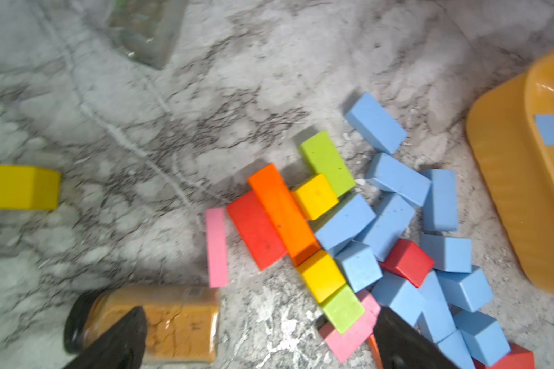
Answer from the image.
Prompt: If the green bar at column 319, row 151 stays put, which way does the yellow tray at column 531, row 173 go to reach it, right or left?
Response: Left.

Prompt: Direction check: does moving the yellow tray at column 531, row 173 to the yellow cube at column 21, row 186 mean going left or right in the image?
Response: Left.

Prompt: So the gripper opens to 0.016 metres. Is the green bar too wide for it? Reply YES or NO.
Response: YES.

